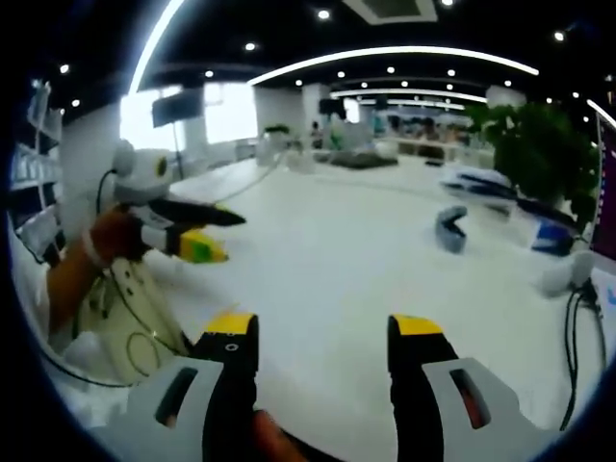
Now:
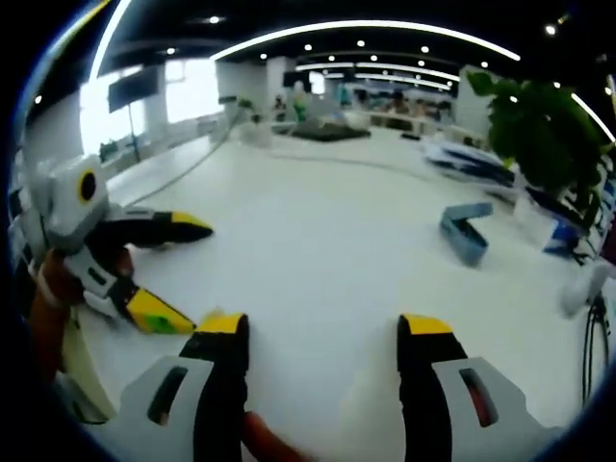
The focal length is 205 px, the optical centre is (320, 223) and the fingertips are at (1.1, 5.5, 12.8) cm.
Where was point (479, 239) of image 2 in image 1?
[461, 235]
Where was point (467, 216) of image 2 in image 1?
[452, 217]
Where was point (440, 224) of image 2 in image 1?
[435, 229]
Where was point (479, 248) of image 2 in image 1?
[461, 242]
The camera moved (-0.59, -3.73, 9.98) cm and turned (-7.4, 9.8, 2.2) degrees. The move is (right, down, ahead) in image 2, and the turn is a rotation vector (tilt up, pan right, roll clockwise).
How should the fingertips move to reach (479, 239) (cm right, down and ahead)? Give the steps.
Same point in image 1: (461, 235)
Lens distortion: too large to triangulate
Estimated depth ≈ 15.2 cm
Right of the camera ≈ 15.3 cm
Down from the camera ≈ 1.5 cm
Offset = (right, down, depth) - fingertips = (15.3, 1.5, 15.2) - (1.1, 5.5, 12.8) = (14.2, -4.0, 2.4) cm
Between the fingers? no
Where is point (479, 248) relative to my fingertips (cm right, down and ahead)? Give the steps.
Same point in image 1: (461, 242)
Lens distortion: too large to triangulate
Estimated depth ≈ 14.3 cm
Right of the camera ≈ 14.5 cm
Down from the camera ≈ 2.3 cm
Offset = (right, down, depth) - fingertips = (14.5, 2.3, 14.3) - (1.1, 5.5, 12.8) = (13.4, -3.2, 1.5) cm
Between the fingers? no
